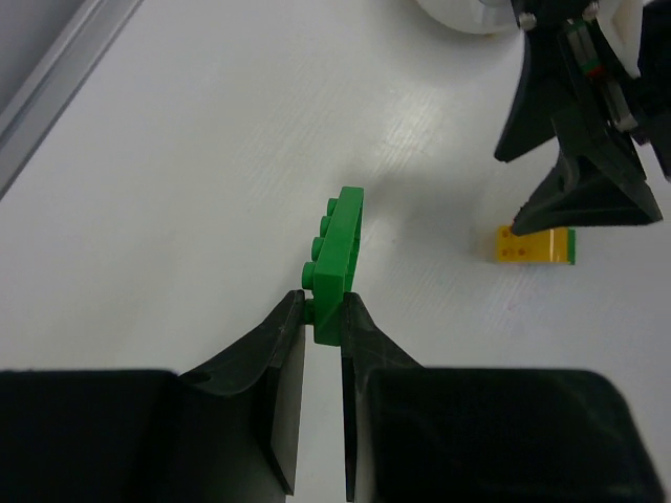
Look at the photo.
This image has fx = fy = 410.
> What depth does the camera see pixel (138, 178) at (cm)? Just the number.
35.7
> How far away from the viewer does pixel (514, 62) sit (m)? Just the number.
0.387
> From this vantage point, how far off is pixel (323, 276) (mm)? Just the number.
126
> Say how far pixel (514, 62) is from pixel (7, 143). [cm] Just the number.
47.3
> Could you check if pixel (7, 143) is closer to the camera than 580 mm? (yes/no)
yes
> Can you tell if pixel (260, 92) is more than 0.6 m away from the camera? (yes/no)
no
